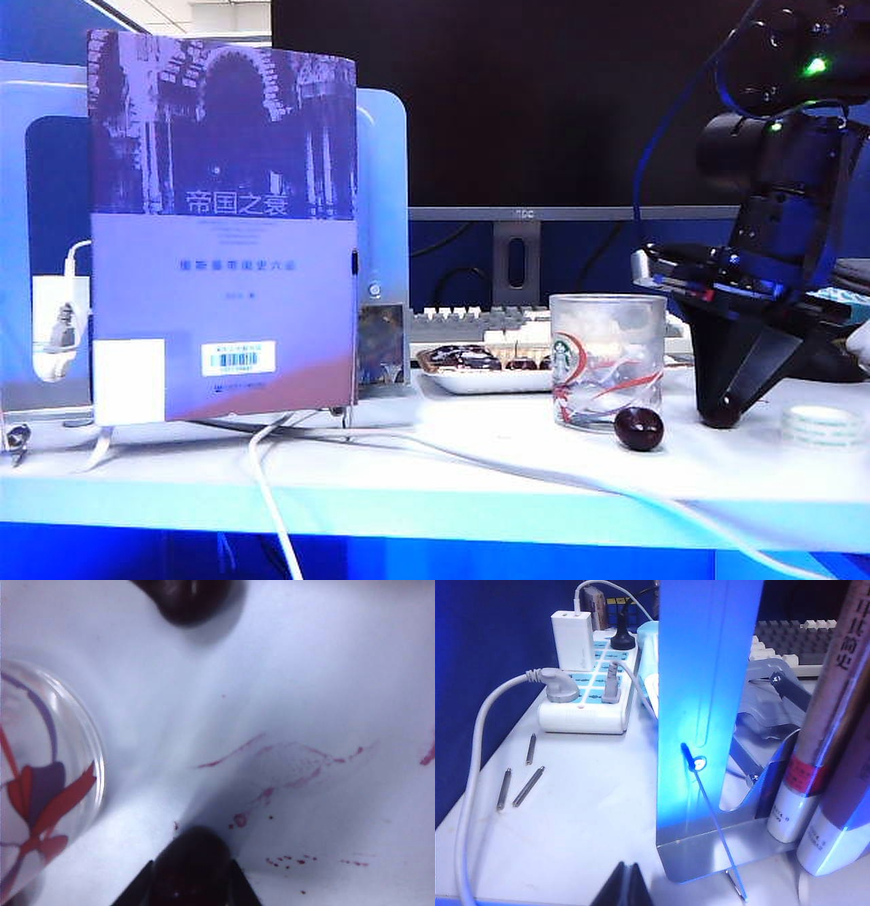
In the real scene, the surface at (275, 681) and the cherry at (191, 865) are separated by 6.1 cm, point to point.
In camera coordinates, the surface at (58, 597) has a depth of 10.0 cm.
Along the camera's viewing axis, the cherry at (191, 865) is 9.3 cm out.
